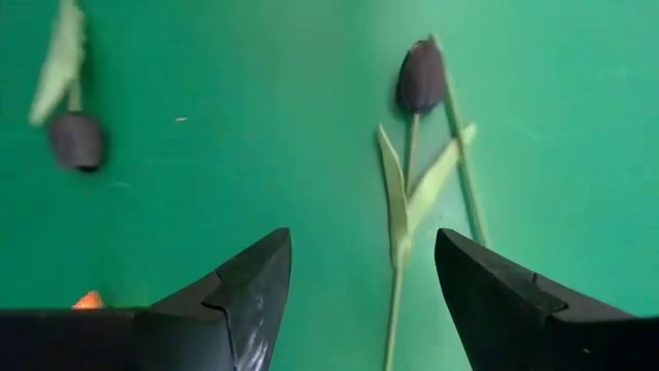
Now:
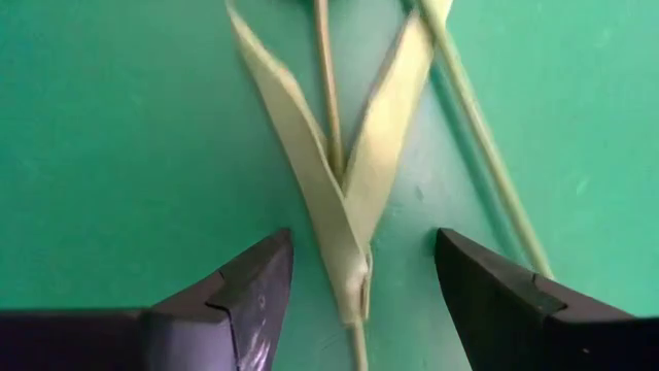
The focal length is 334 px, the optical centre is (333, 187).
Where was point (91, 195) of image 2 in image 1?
[296, 185]
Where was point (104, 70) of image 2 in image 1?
[318, 135]
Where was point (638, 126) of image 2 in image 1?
[558, 218]
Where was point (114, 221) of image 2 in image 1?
[303, 199]
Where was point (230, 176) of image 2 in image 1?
[361, 193]
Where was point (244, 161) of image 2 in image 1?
[369, 188]
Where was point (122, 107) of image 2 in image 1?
[321, 152]
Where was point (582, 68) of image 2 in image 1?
[534, 185]
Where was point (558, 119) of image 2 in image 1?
[519, 205]
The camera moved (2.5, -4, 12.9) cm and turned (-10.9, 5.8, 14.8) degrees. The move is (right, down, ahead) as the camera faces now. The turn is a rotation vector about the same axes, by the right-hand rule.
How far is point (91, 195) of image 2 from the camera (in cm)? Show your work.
In image 1: (296, 185)
Lens distortion: small
Without the rotation = (296, 185) rotated by (10.9, -5.8, -14.8) degrees = (253, 135)
Parallax in x = 253 - 91 = 162 px
Pixels from centre = 253 - 333 = -80 px
Depth = (focal length * move right - pixels from centre * move ahead) / parallax = (334 * 2.5 - (-80) * 12.9) / 162 = (835 - (-1032)) / 162 = 1867 / 162 = 11.5 cm
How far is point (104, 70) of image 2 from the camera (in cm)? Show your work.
In image 1: (318, 135)
Lens distortion: small
Without the rotation = (318, 135) rotated by (10.9, -5.8, -14.8) degrees = (260, 77)
Parallax in x = 260 - 104 = 156 px
Pixels from centre = 260 - 333 = -73 px
Depth = (focal length * move right - pixels from centre * move ahead) / parallax = (334 * 2.5 - (-73) * 12.9) / 156 = (835 - (-941.7)) / 156 = 1776.7 / 156 = 11.4 cm
